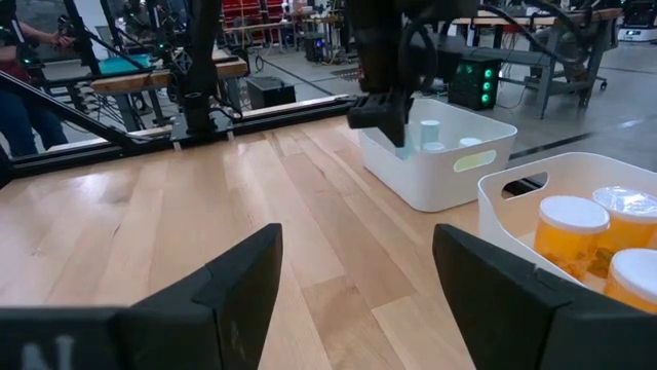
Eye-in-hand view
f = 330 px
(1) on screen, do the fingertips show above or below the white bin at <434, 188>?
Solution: In the camera image, the fingertips are below the white bin at <434, 188>.
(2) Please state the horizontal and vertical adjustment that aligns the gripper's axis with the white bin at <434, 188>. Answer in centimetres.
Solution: To center the white bin at <434, 188> on the tool axis, the gripper moves 11.1 cm right and 8.0 cm down.
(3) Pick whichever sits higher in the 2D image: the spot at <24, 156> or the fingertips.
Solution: The spot at <24, 156> is higher in the 2D image.
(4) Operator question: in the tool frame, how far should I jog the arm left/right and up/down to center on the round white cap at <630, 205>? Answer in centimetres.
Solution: To center the round white cap at <630, 205> on the tool axis, the gripper moves 22.8 cm right and 4.9 cm down.
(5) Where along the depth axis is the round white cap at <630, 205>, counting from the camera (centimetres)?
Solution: 26.0 cm from the camera.
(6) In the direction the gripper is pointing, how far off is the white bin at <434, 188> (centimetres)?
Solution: It's 25.8 cm.
